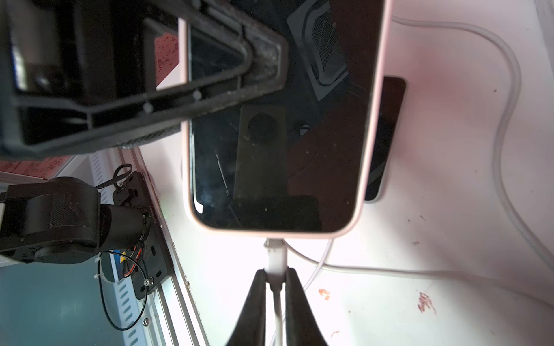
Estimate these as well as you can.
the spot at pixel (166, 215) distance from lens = 0.328 m
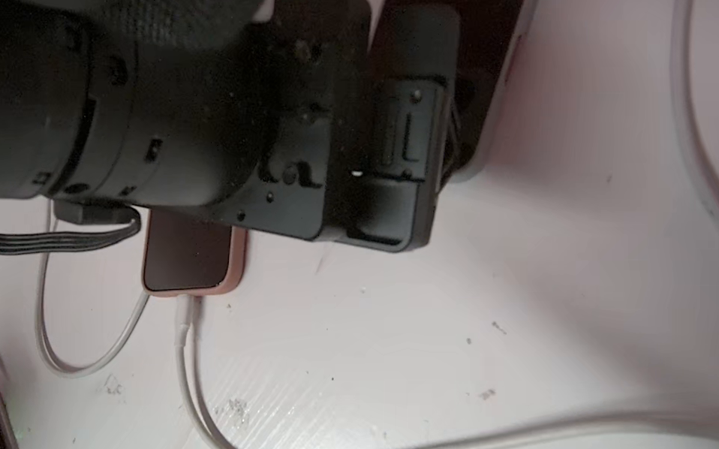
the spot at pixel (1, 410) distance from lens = 0.364 m
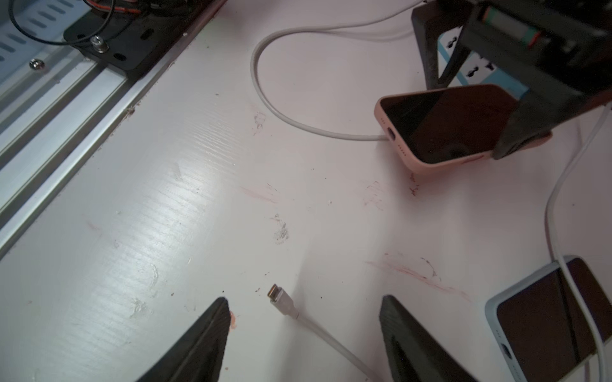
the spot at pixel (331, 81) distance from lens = 0.257 m
